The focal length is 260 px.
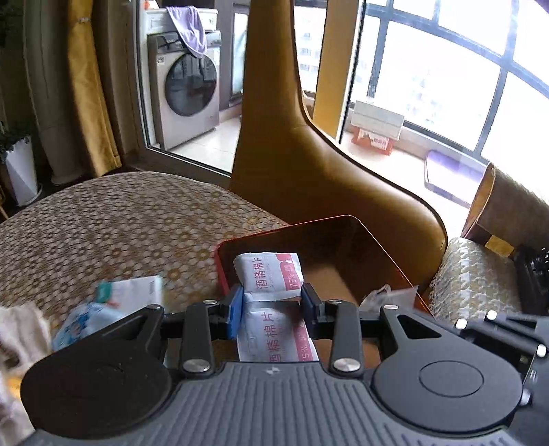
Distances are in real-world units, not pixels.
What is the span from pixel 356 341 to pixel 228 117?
88.04 inches

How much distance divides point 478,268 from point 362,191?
1.033 ft

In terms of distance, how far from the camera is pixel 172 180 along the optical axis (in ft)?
1.47

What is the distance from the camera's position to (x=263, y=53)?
492mm

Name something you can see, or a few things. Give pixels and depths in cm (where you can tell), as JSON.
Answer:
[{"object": "red box", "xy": [319, 223], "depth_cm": 29.5}, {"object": "bag", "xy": [384, 295]}, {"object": "patterned tablecloth", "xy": [120, 223], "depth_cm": 35.4}, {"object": "woven chair cushion", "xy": [474, 278], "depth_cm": 38.3}, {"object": "white cloth", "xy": [21, 329]}]

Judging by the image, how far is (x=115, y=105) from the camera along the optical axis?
42.70 inches

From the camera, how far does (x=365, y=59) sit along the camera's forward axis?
67.38 inches

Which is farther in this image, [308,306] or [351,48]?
[351,48]

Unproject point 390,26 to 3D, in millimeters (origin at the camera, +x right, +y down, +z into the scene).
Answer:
(951, -1612, 1413)

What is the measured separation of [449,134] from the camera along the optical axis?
67.79 inches

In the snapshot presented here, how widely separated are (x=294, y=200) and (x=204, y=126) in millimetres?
1441

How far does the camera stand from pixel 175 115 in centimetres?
147.7

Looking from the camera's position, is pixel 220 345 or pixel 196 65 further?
pixel 196 65

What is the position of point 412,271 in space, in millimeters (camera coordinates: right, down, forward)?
(324, 100, 524)

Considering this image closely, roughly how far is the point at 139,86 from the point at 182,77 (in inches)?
14.77

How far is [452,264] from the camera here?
447mm

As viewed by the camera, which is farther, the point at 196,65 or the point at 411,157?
the point at 411,157

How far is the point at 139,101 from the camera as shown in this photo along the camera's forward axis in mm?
1122
